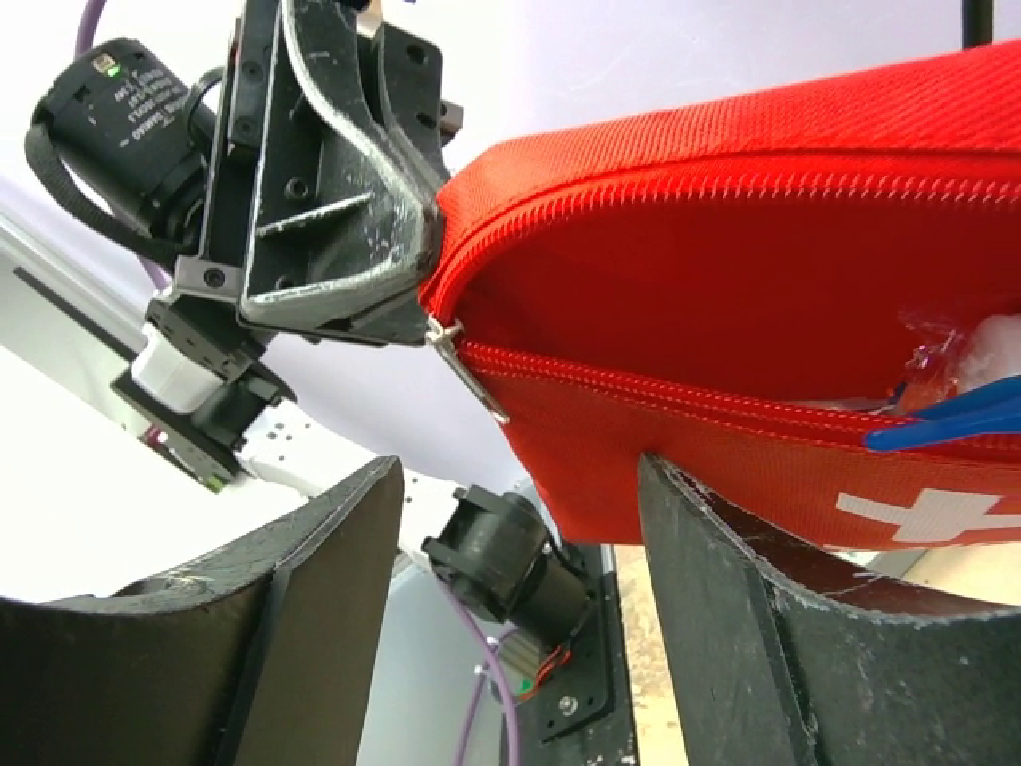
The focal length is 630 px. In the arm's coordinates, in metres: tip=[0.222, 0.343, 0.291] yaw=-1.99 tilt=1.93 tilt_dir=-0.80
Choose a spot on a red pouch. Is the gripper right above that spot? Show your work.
Red pouch: pixel (661, 278)
Where the gripper would land: (517, 468)
Error right in the picture ≈ 0.053 m
Error up in the picture ≈ -0.023 m (as if seen from straight overhead; perspective puts the point's pixel above the landing spot)
Picture right, in the arm's axes = (cos(yaw), sin(yaw)) = (cos(-1.99), sin(-1.99)) = (-0.407, -0.913)
Picture up, in the arm's axes = (-sin(yaw), cos(yaw)) = (0.913, -0.407)
Move = error right × picture right + error up × picture up = 0.053 × (-0.407, -0.913) + (-0.023) × (0.913, -0.407) = (-0.043, -0.039) m
New position = tip + move = (0.222, 0.343) + (-0.043, -0.039) = (0.179, 0.304) m
Distance to move = √((-0.043)² + (-0.039)²) = 0.058 m
Lined up (within 0.02 m)? 0.058 ≥ 0.02, so no
